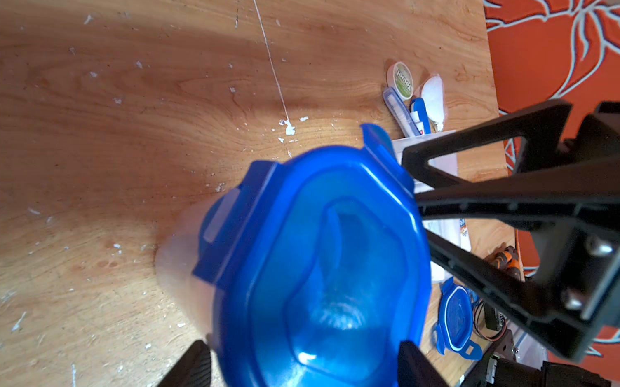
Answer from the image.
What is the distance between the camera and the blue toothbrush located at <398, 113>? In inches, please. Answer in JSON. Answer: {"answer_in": 13.4}
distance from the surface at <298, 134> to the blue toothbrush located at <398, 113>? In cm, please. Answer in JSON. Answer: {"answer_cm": 14.9}
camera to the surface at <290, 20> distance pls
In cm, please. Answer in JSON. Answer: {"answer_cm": 26.6}
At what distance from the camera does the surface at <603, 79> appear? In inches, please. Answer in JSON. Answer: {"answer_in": 20.7}
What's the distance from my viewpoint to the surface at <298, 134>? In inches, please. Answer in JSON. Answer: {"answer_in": 10.2}
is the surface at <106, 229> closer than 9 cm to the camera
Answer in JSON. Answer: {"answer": false}
